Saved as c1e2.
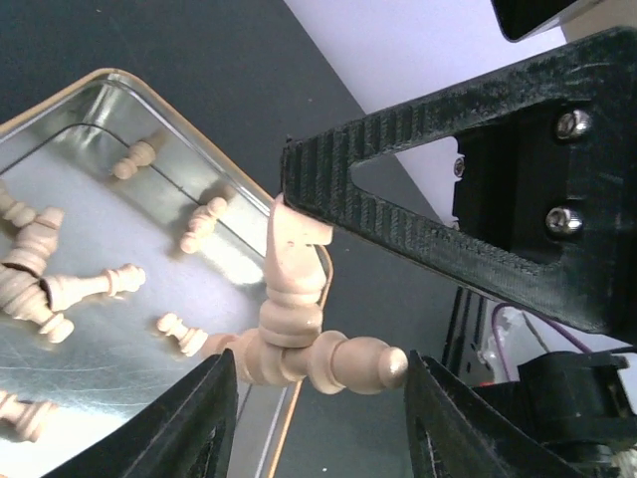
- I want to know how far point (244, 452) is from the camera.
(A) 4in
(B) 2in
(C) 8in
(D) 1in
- (C)
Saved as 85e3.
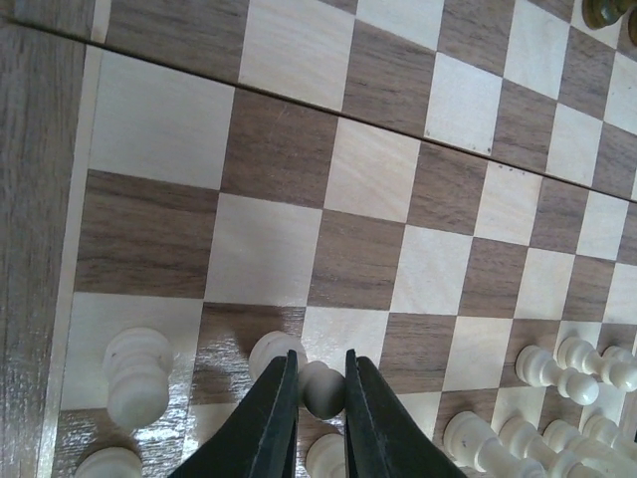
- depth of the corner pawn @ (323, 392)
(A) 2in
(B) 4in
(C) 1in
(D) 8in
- (B)
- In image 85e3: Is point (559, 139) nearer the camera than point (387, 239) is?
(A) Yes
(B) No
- (B)
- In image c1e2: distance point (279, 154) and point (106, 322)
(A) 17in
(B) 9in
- (B)
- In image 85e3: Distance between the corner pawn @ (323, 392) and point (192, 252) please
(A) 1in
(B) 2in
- (B)
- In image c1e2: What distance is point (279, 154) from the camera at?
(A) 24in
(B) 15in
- (B)
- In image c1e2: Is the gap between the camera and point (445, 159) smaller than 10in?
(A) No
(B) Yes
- (A)
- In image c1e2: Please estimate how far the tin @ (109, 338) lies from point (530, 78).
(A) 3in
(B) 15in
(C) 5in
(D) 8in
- (D)
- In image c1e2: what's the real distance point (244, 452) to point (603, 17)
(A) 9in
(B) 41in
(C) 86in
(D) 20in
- (A)
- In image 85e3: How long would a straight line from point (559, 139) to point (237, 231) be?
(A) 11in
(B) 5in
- (B)
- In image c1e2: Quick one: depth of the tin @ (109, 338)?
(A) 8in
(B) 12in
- (A)
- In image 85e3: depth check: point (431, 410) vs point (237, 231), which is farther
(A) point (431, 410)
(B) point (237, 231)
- (A)
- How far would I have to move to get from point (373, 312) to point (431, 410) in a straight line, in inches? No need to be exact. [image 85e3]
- 2in.
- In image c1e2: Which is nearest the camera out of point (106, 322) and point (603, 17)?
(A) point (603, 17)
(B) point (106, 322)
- (A)
